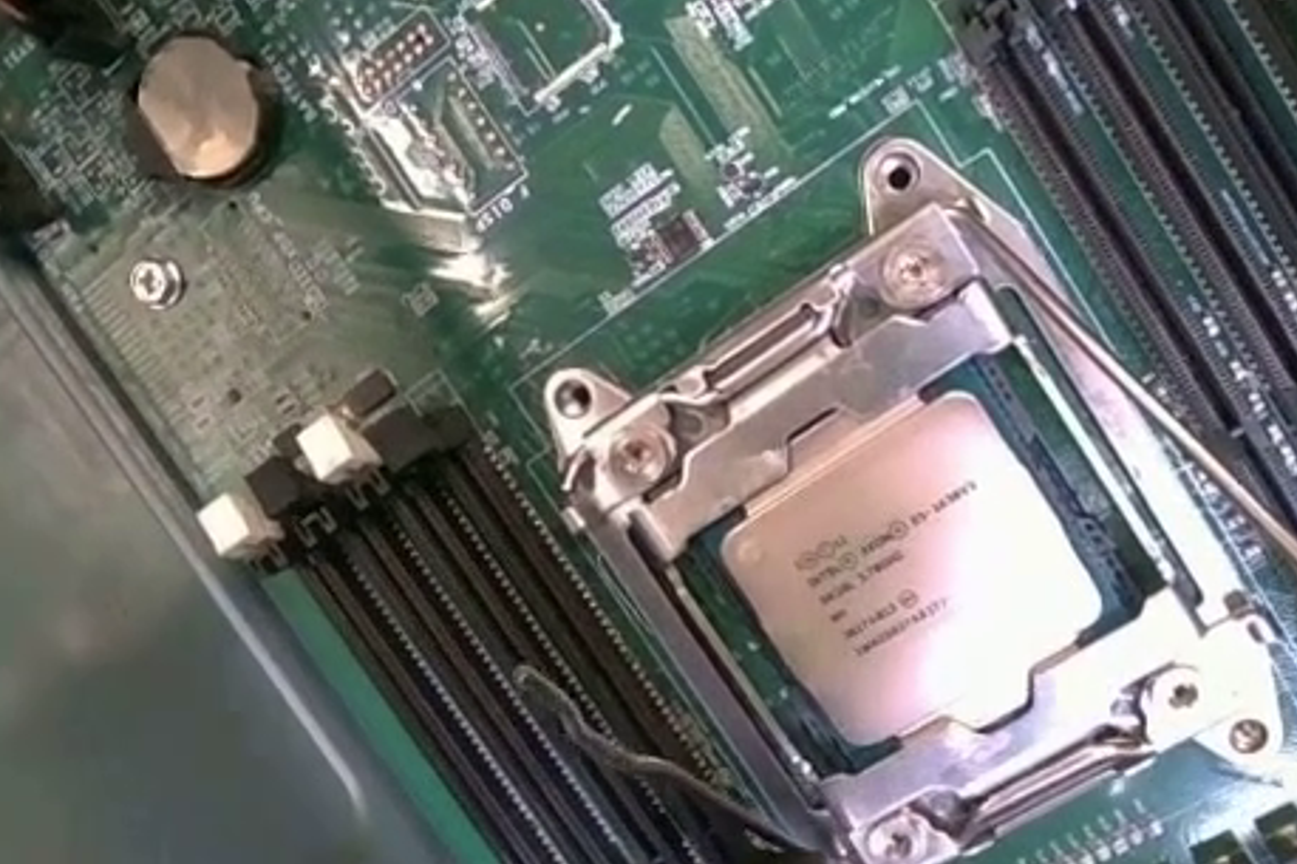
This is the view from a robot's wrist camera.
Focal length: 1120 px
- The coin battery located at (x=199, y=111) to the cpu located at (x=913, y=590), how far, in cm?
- approx. 12.6 cm
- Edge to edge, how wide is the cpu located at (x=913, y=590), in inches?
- approx. 1.7 in
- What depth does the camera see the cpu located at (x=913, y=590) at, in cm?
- approx. 15.7 cm
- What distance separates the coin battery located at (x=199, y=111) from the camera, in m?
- approx. 0.163 m
